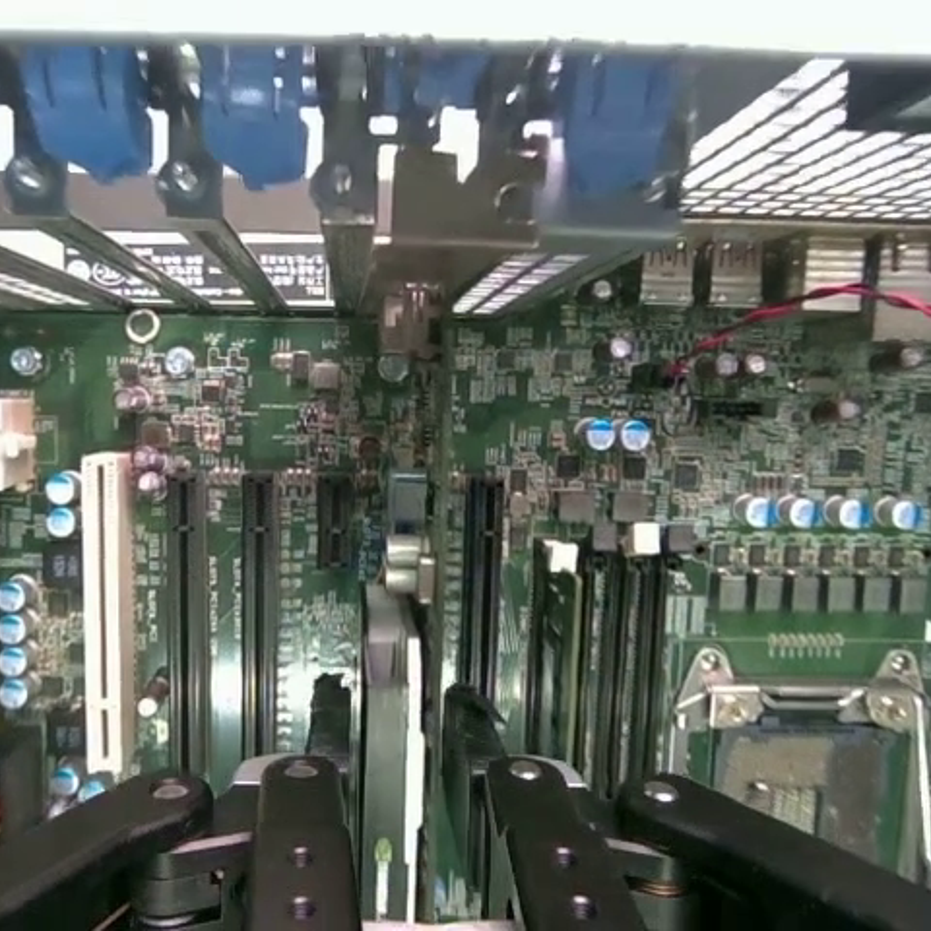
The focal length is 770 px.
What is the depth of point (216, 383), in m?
0.21
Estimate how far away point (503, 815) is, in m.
0.09
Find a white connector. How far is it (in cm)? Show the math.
Location: (103, 470)
Edge pixels: (105, 452), (112, 770)
Size in pixels = √((112 - 105)² + (770 - 452)²) = 318 px
Actual size ≈ 8.6 cm
Depth = focal length × actual size / size in pixels = 770 × 8.6 / 318 = 20.8 cm
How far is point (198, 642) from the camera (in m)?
0.21
